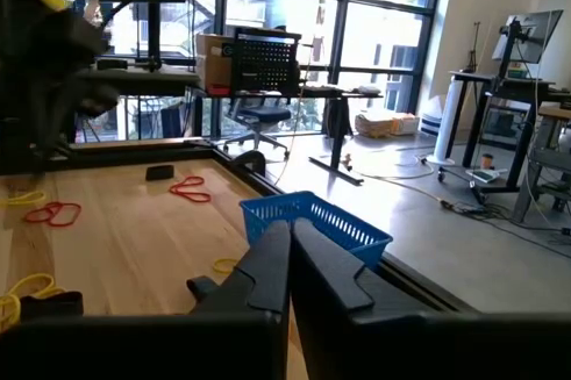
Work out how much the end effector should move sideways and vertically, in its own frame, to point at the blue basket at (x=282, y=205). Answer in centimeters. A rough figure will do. 2 to the right and 16 down
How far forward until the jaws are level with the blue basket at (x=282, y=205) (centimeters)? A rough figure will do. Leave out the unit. 35
